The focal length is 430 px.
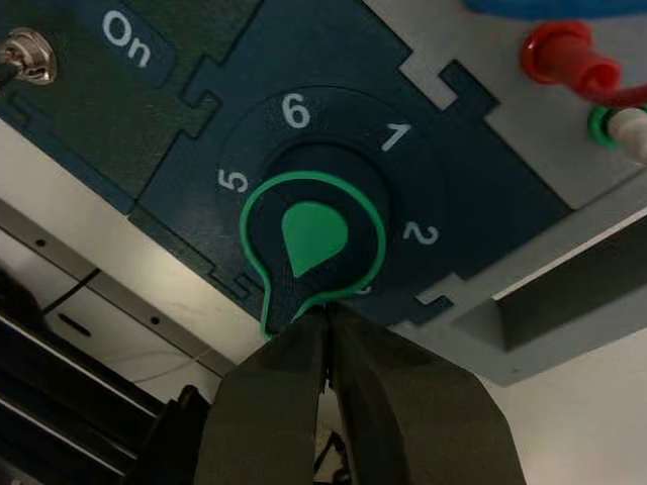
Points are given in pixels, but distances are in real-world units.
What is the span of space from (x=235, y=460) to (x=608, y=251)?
5.39 inches

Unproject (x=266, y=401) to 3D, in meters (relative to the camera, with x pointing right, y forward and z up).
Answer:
(-0.010, 0.075, -0.028)

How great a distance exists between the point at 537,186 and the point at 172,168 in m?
0.110

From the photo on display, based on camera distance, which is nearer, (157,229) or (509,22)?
(509,22)

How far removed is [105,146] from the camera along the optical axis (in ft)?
0.461

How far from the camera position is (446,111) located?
114 millimetres

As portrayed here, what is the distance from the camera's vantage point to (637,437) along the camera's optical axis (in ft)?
0.914

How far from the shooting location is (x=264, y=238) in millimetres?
122

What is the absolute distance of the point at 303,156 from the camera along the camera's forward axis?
0.393ft

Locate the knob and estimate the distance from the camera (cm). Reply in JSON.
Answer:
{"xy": [313, 243], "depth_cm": 11.7}

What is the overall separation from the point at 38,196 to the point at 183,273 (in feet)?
0.359

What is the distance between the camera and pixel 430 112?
0.114 meters

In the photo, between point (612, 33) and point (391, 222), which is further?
point (391, 222)

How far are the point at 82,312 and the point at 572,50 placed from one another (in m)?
0.499

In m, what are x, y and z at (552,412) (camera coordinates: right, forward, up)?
(0.147, 0.283, -0.110)

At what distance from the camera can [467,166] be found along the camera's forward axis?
12.0cm

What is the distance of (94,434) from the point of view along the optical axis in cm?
32.9

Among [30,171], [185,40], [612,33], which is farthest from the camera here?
[30,171]
